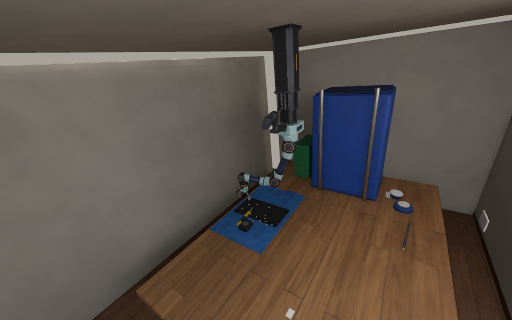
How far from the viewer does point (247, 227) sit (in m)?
1.809

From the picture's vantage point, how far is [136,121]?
80.35 inches

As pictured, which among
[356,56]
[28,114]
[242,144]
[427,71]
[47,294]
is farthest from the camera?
[242,144]

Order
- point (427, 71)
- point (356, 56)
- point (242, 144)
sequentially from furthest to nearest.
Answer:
point (242, 144)
point (356, 56)
point (427, 71)

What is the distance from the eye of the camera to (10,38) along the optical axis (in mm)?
909

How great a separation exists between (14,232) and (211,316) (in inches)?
60.05

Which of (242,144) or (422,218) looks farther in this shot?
(242,144)

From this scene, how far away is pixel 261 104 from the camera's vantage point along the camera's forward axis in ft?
12.265

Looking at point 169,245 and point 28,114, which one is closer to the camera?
point 28,114

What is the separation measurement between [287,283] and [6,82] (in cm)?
222.6

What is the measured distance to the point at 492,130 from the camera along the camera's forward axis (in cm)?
232.7

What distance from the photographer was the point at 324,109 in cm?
195.9

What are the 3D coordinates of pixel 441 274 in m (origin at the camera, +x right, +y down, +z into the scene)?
(1.157, 0.714, 1.308)

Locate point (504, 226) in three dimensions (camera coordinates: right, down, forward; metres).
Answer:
(2.315, 0.619, 1.953)

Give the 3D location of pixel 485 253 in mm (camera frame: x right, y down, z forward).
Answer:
(2406, 980, 2198)

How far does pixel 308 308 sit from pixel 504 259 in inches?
79.05

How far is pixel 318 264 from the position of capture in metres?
1.458

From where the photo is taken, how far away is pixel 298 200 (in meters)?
2.147

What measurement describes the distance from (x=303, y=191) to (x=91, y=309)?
2346mm

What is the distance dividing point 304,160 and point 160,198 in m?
1.714

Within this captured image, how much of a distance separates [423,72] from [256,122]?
2.345 metres

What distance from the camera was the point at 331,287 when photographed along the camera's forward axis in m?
1.302
